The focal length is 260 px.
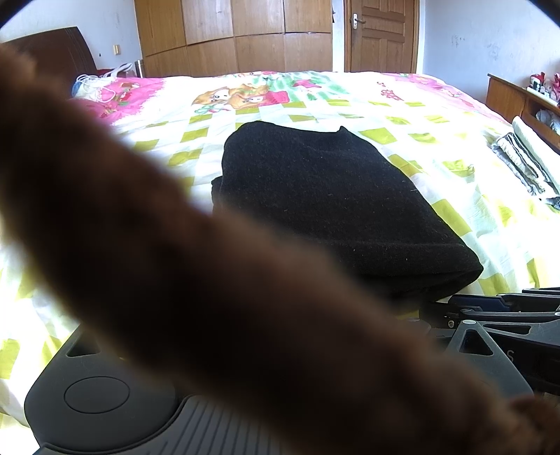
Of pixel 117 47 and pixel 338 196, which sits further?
pixel 117 47

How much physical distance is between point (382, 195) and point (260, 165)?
11.5 cm

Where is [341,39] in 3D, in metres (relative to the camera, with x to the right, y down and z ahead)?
(0.675, -2.158, 2.127)

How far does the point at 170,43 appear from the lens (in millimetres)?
1649

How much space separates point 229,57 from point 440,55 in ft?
7.251

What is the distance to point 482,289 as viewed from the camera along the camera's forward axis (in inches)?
7.18

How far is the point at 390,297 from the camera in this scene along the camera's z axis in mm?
162

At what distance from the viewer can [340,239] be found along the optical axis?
0.578ft

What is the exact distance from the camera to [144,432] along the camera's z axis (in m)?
0.038

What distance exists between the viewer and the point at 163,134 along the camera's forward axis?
1.620 feet

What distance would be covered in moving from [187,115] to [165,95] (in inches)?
15.44

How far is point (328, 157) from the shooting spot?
24.1 centimetres

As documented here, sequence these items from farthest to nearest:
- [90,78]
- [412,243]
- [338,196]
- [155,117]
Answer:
[90,78]
[155,117]
[338,196]
[412,243]

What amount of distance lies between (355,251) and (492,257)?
0.618ft

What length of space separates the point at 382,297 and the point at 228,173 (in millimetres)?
157

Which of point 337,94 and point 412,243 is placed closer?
point 412,243

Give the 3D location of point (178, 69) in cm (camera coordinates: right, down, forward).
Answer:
(-89.0, -152.2, 183.9)

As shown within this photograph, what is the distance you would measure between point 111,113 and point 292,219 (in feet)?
2.872

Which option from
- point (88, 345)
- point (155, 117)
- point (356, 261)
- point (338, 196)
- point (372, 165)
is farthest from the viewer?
point (155, 117)

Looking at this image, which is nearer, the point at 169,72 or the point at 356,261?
the point at 356,261

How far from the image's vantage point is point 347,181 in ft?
0.764

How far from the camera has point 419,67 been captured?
2.297 m

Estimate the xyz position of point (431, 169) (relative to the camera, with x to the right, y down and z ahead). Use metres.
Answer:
(0.224, -0.106, 0.328)
